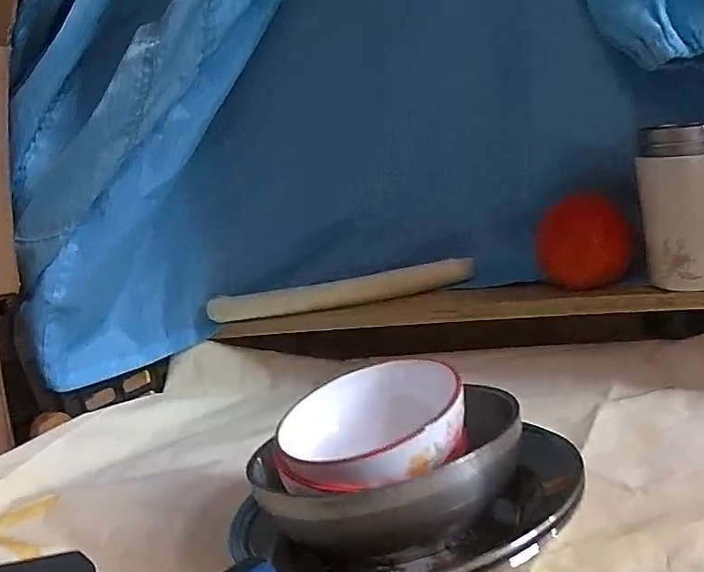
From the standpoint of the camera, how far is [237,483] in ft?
1.334

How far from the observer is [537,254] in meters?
0.473

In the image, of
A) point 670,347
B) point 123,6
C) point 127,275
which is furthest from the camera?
point 127,275

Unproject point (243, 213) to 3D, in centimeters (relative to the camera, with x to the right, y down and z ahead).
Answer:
(-9.8, -6.6, 60.1)

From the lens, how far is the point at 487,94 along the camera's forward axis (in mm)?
506

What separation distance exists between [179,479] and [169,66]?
0.274 metres

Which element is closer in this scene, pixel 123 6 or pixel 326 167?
pixel 123 6

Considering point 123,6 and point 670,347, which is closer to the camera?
point 670,347

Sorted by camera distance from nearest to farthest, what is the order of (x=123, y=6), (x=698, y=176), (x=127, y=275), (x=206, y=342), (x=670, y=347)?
(x=698, y=176), (x=670, y=347), (x=123, y=6), (x=127, y=275), (x=206, y=342)

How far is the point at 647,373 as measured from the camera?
0.431 m

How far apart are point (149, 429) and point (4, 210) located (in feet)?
0.686

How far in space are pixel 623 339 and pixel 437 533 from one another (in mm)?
286

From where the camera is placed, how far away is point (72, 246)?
50.5cm

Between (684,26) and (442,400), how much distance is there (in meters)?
0.280

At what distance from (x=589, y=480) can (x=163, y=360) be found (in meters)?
0.436

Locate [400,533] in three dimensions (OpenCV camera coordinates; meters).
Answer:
(0.017, 0.094, 0.246)

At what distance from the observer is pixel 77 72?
494 millimetres

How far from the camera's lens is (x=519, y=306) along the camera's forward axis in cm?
46.3

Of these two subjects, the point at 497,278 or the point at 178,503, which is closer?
the point at 178,503

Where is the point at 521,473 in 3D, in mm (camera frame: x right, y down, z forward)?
(75, 83, 287)

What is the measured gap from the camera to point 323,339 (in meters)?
0.591

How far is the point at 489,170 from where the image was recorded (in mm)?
520

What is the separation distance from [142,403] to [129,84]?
26.8cm
